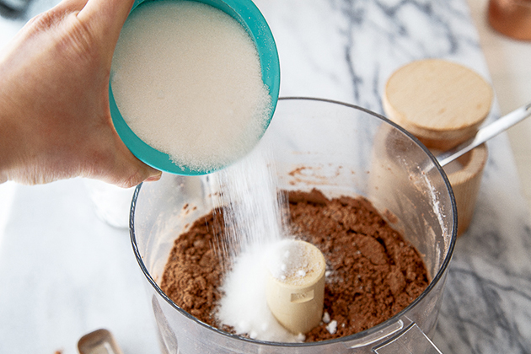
**How long is the wooden container at [443, 120] at its longest point? Tell me briefly.**
around 0.133 meters

**From this photo, how wide is the rim of food processor bowl at [346, 337]? Tell me briefly.**
Close to 0.181 meters.

**Is the wooden container at [443, 120]'s width bigger than 0.03 meters?**
yes

